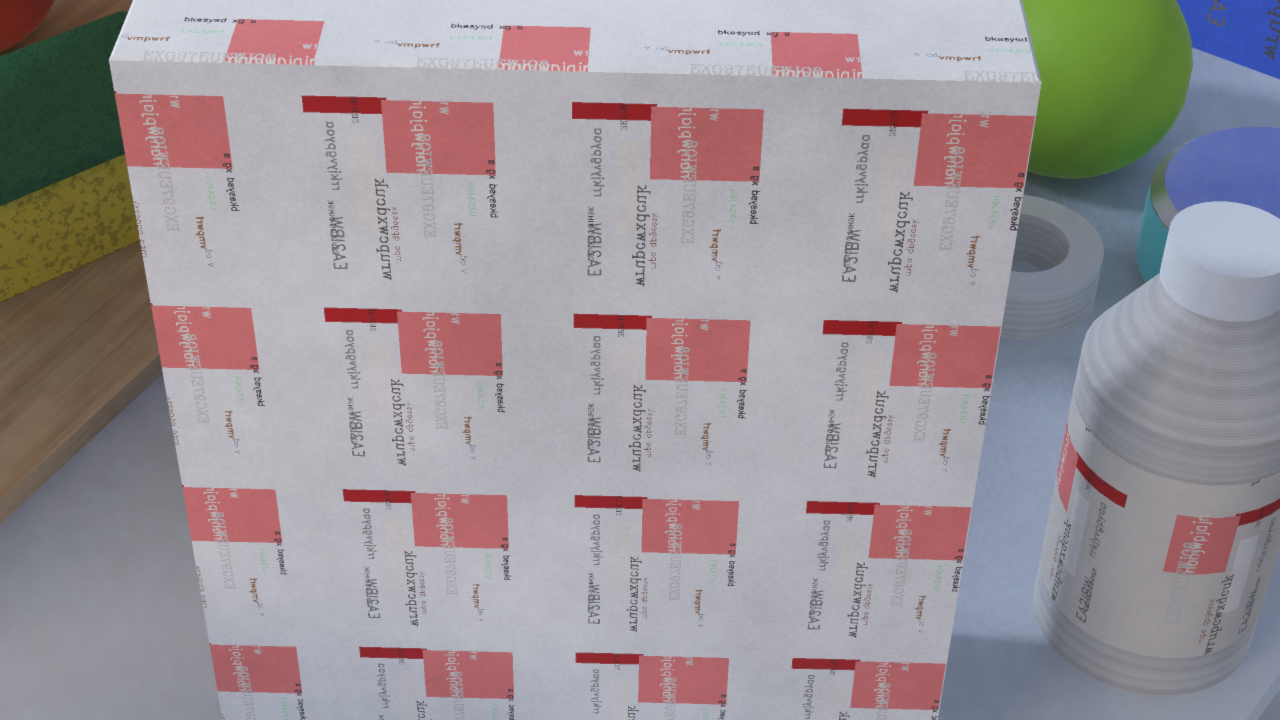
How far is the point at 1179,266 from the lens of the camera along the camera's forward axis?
0.49 metres

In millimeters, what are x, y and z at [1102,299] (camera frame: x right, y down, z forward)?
(151, -20, 680)

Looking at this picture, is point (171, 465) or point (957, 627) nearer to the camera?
point (957, 627)

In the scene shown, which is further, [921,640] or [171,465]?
[171,465]

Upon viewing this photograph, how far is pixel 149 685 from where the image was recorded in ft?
1.80

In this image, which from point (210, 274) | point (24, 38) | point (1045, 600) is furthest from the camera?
point (24, 38)

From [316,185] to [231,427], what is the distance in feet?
0.22

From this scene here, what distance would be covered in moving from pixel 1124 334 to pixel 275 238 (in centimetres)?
21.2

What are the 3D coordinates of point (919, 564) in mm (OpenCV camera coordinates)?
(62, 46, 467)

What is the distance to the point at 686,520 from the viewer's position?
1.507ft

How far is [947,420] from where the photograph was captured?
17.28 inches

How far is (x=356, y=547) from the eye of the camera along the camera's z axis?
1.531ft

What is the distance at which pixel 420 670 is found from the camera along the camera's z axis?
493 millimetres

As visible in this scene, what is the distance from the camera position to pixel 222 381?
43.6 cm

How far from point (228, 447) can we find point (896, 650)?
160 millimetres

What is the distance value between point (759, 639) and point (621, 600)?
0.112 ft

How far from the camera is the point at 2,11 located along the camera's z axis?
73.5 cm
